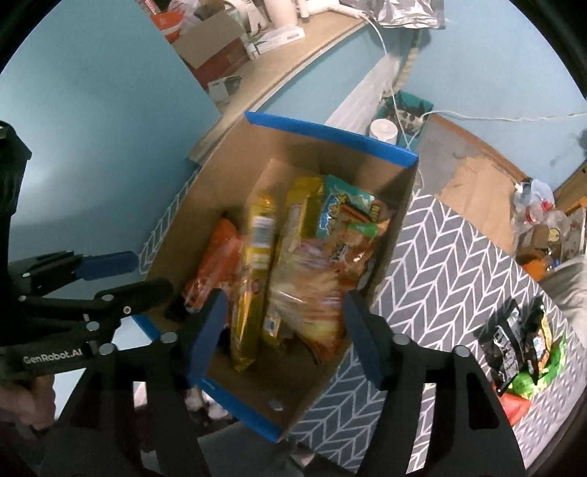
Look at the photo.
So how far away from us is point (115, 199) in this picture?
Somewhere near 304 millimetres.
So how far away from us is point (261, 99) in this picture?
Somewhere near 392 millimetres.
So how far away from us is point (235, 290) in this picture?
Somewhere near 261 millimetres.
